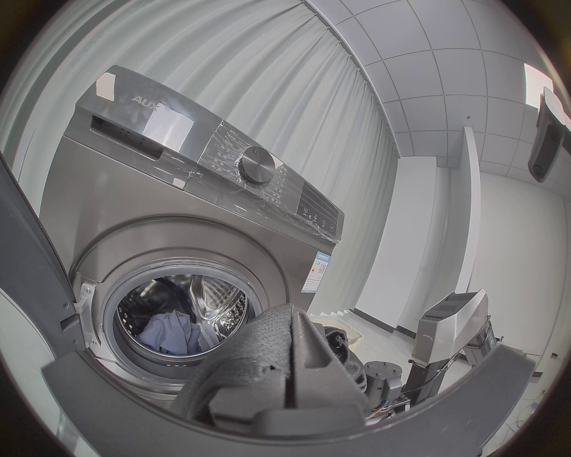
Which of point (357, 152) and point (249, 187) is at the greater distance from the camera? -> Point (357, 152) sits farther back.
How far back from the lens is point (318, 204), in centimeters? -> 34.6 cm or so.
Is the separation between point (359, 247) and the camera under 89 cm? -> nope
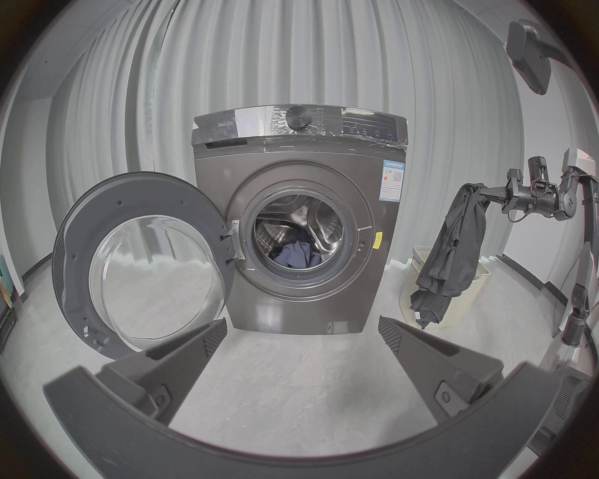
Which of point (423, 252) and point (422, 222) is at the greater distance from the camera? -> Point (422, 222) sits farther back.
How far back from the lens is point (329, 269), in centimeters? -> 52.6 cm or so.
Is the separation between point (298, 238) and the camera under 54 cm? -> nope
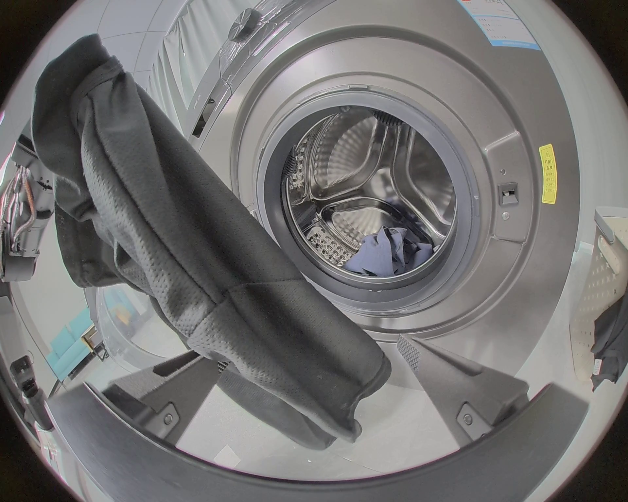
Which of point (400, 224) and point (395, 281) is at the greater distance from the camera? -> Point (400, 224) sits farther back.
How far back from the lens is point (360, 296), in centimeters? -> 30.3 cm or so.
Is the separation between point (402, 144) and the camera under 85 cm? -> yep
